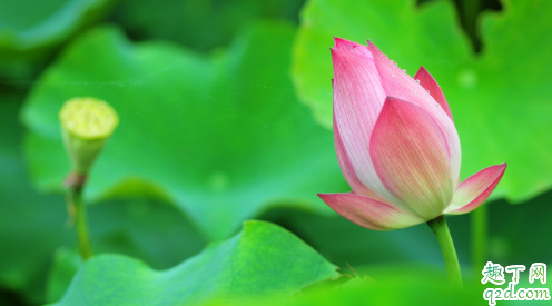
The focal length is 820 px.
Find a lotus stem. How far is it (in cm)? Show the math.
Pixel: (447, 249)
Endpoints: (437, 217), (459, 287)
Apparent size = √((459 - 437)² + (287 - 217)²) = 73 px
Real size ≈ 4.4 cm
Distance from the camera = focal length · real size / apparent size = 820 · 4.4 / 73 = 49.4 cm
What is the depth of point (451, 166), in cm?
48.8
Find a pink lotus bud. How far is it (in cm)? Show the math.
Pixel: (396, 145)
Endpoints: (338, 38), (436, 216)
Apparent size = √((436 - 338)² + (216 - 38)²) = 203 px
Real size ≈ 11.9 cm
Distance from the camera = focal length · real size / apparent size = 820 · 11.9 / 203 = 48.1 cm
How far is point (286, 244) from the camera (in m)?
0.561
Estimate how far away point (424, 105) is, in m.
0.474
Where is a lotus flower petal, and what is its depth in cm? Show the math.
Pixel: (357, 110)
Endpoints: (348, 41), (363, 193)
Apparent size = √((363 - 348)² + (193 - 41)²) = 153 px
Real size ≈ 8.7 cm
Distance from the camera = focal length · real size / apparent size = 820 · 8.7 / 153 = 46.6 cm
